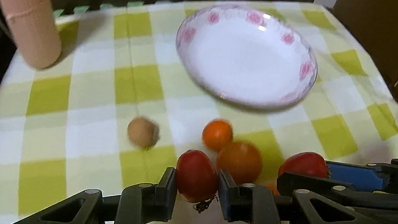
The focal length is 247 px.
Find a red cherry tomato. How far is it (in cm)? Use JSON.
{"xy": [196, 175], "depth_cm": 14.0}
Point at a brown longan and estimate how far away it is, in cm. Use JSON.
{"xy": [142, 128], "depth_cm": 22.5}
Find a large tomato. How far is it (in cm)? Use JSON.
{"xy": [239, 161], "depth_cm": 20.7}
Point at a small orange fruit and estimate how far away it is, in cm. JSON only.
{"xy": [217, 130], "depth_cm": 23.1}
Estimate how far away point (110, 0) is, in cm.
35.5
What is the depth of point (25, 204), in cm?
18.1
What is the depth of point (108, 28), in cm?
32.8
